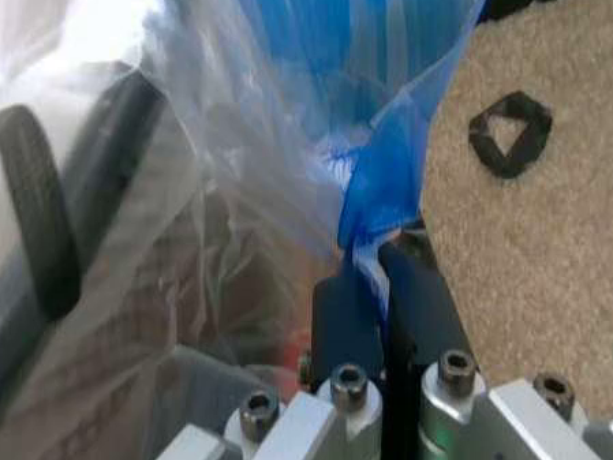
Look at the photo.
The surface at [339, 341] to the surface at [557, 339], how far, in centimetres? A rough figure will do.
24

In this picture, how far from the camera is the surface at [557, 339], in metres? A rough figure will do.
0.28

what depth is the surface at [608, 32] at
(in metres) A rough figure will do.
0.38

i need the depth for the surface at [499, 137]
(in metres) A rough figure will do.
0.37

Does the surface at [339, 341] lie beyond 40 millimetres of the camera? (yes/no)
Yes.

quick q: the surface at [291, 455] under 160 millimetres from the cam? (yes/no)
Yes.

